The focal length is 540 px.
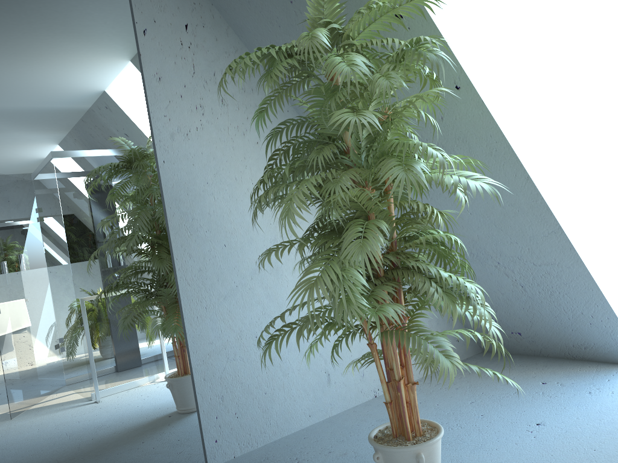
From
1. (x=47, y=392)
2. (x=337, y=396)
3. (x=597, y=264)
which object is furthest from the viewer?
(x=337, y=396)

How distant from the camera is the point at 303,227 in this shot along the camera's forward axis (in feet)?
10.3

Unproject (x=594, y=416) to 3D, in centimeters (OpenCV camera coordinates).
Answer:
(134, 87, 251)

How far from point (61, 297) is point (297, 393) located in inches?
53.4

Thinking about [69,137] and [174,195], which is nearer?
[69,137]

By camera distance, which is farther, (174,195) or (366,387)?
(366,387)

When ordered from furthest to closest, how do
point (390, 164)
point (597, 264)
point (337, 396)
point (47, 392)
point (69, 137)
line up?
point (337, 396)
point (597, 264)
point (69, 137)
point (47, 392)
point (390, 164)

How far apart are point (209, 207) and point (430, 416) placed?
1.61m

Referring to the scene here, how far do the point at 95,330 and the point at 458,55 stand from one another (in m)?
2.02

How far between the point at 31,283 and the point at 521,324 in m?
2.83

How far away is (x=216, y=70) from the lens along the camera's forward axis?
290cm

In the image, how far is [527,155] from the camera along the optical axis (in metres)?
2.57

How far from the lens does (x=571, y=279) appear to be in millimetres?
2904

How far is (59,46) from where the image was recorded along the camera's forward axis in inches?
96.7

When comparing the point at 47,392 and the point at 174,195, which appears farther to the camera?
the point at 174,195

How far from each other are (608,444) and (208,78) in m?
2.55

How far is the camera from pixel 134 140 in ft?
8.58

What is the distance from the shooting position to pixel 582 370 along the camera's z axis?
317cm

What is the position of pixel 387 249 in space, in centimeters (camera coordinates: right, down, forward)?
(30, 7, 208)

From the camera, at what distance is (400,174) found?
161 cm

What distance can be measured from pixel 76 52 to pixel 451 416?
259cm

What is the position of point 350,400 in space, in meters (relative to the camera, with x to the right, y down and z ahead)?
(0.25, 1.01, 3.20)

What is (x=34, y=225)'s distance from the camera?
232 centimetres
